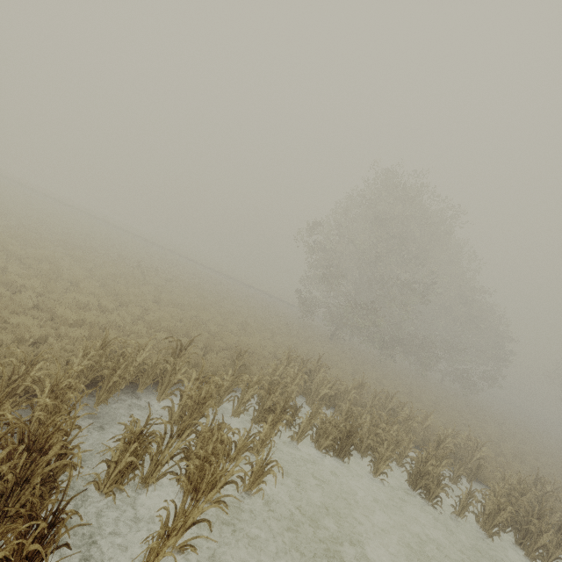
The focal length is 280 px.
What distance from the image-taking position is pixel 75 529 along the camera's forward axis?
4422 mm

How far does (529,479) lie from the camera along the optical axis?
1173 cm

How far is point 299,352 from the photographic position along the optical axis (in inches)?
696

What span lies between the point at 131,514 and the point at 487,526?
1069 centimetres

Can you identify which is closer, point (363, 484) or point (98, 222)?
point (363, 484)

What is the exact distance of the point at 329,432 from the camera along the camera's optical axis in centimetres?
942

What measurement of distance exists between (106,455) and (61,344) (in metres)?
3.60

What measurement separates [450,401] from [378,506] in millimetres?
22733

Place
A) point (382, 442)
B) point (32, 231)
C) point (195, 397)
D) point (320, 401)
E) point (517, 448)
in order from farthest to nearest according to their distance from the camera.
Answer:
point (517, 448) > point (32, 231) > point (320, 401) > point (382, 442) > point (195, 397)

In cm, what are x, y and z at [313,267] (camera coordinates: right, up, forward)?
(328, 136, 2802)

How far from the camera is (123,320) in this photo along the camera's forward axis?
1163cm

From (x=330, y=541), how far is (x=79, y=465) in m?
6.18

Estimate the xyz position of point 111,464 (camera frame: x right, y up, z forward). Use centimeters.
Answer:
(-289, -311, 478)

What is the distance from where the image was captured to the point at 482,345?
32531mm

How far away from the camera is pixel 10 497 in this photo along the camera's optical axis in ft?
11.8

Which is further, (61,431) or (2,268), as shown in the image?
(2,268)

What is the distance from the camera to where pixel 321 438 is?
920cm

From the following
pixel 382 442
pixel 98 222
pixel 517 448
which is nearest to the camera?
pixel 382 442

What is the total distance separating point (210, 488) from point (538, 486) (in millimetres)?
13712

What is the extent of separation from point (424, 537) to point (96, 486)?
9081 mm

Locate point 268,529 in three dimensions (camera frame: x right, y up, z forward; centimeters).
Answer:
(-28, -546, 619)

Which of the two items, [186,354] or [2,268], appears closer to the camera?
[186,354]

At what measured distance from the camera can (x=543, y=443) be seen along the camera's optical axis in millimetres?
27438
